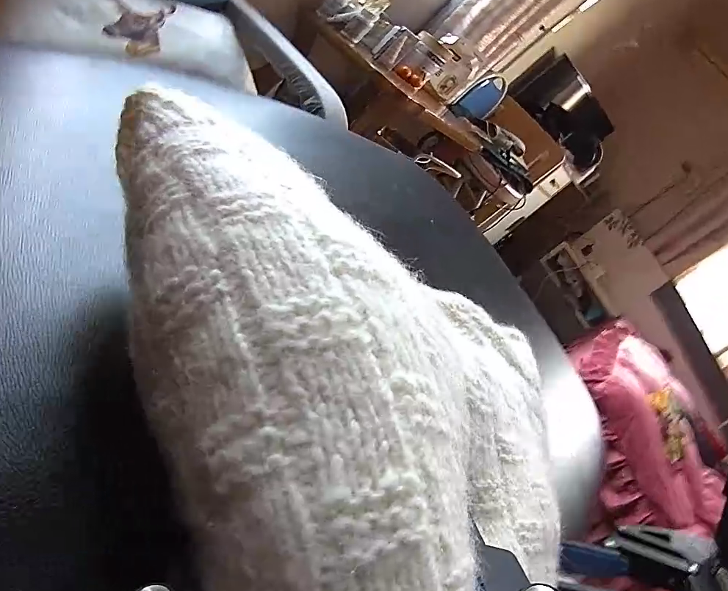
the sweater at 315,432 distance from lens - 8 cm
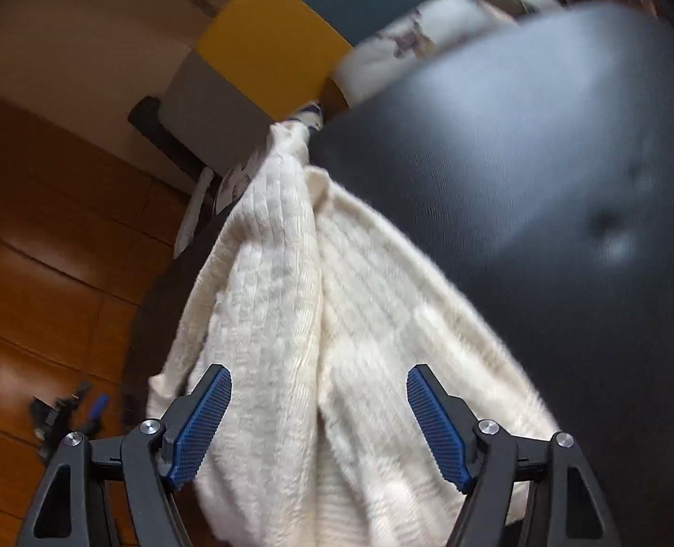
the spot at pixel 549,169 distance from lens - 17 cm
